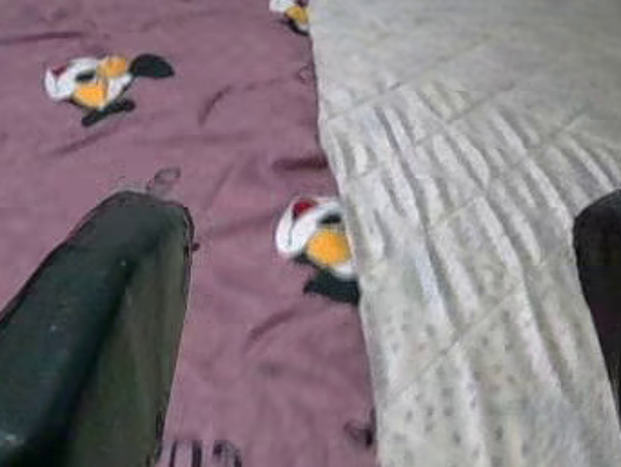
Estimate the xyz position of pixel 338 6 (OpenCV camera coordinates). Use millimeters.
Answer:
(42, -335, 1069)

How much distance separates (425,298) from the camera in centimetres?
59.8

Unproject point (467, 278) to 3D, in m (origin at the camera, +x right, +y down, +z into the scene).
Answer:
(0.132, 0.038, 0.623)

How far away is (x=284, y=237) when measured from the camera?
0.606 metres

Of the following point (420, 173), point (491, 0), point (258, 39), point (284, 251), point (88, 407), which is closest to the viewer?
point (88, 407)

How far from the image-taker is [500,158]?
774mm

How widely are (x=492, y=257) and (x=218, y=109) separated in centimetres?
31.4

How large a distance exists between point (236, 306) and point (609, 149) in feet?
1.622

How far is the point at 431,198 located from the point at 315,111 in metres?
0.169

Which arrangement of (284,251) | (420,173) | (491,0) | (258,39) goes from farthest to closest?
(491,0) → (258,39) → (420,173) → (284,251)

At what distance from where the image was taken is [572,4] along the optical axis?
3.877ft

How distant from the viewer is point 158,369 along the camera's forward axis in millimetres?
90

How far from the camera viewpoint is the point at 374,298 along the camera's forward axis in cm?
59.3

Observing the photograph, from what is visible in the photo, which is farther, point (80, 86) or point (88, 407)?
point (80, 86)

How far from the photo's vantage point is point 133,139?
0.707m

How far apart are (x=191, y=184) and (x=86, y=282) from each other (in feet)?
1.939

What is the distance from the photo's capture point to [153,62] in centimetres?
82.5

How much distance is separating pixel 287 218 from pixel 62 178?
20.2 centimetres

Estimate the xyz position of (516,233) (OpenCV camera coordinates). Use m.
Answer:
(0.189, 0.000, 0.675)

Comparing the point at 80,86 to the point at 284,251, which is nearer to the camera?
the point at 284,251

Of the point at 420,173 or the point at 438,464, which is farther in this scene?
the point at 420,173

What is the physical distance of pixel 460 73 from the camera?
3.031ft

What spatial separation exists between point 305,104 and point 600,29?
56.5cm
